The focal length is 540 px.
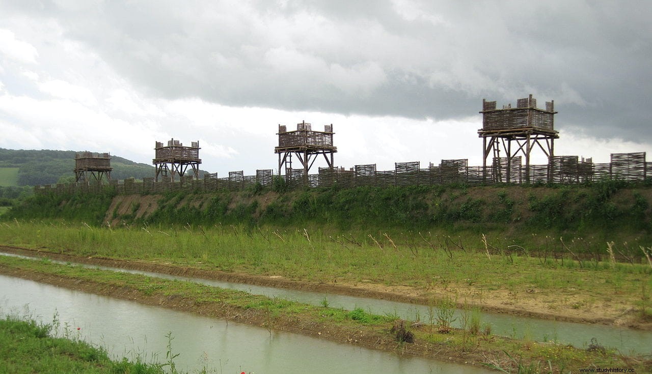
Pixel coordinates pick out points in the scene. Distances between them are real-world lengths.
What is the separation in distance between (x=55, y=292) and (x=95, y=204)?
3620cm

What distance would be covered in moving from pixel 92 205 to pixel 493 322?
46.7m

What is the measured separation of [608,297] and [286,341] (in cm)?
783

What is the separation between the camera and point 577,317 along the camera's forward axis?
11625 millimetres

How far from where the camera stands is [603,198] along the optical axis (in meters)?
22.7

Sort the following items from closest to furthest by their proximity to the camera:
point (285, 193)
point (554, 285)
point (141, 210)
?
point (554, 285), point (285, 193), point (141, 210)

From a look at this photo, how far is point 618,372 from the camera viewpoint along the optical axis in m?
7.90

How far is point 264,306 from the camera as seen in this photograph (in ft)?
42.5

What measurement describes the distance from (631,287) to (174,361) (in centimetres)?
1124

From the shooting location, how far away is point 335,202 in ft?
105

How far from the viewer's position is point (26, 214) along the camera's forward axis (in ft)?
179

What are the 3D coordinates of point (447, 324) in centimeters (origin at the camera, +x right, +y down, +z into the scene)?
(242, 274, 1073)

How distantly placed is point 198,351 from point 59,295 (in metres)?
8.45

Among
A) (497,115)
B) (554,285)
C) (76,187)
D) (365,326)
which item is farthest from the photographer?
(76,187)

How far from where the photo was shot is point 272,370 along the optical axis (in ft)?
30.3

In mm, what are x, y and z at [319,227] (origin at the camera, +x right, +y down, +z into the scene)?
(-367, 2322, 31109)

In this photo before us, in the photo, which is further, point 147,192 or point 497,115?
point 147,192

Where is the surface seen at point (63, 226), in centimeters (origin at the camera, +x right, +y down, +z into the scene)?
(-2117, 316, 4347)

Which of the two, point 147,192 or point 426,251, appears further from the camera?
point 147,192

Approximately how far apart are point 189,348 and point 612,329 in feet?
27.8

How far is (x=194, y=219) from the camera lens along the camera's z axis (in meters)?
39.6

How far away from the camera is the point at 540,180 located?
85.0 ft

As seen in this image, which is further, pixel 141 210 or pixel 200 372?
pixel 141 210
